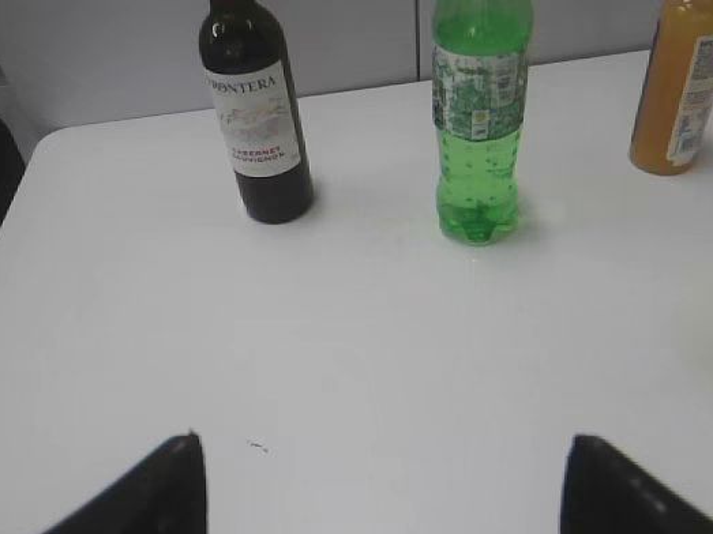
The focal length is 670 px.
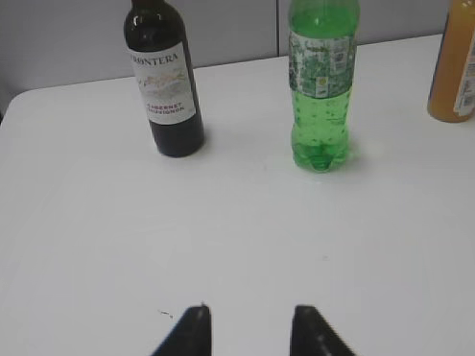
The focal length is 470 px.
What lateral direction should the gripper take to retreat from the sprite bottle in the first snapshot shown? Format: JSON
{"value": "left"}
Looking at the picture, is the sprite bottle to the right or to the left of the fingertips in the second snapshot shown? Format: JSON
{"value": "right"}
